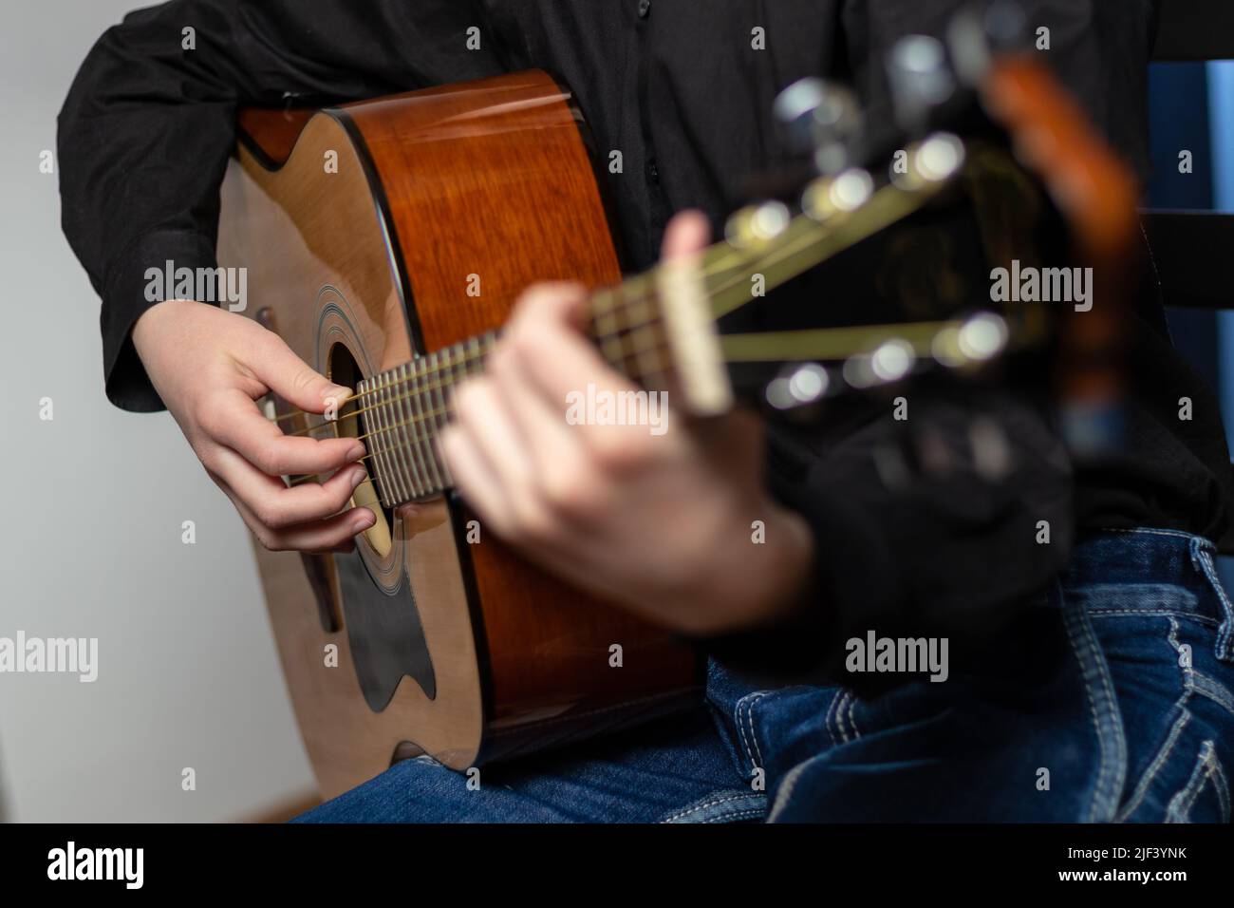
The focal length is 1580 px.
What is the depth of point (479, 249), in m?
1.047
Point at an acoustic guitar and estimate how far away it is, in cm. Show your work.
Pixel: (422, 330)
Edge pixels: (255, 546), (1064, 95)
Apparent size = √((1064 − 255)² + (546 − 95)²) = 926 px
Actual size ≈ 61.8 cm
Distance = focal length × actual size / apparent size = 1580 × 61.8 / 926 = 105.4 cm
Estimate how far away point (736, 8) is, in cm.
101.8
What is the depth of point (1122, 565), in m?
0.986
